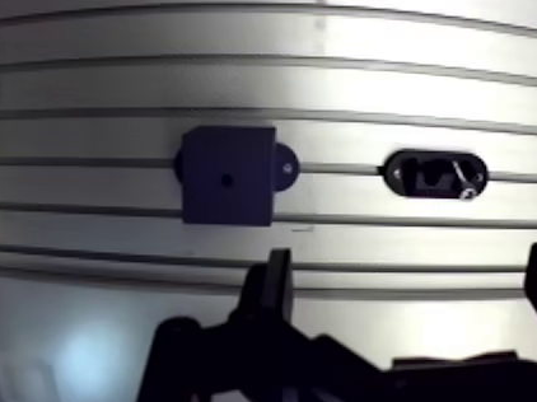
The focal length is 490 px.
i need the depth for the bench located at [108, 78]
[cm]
42.9 centimeters
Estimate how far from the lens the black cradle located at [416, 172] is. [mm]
447 millimeters
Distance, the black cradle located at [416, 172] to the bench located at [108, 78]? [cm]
30.9 centimeters
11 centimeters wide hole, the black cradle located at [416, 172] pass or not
yep
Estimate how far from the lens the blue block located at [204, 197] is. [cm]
39.3 centimeters
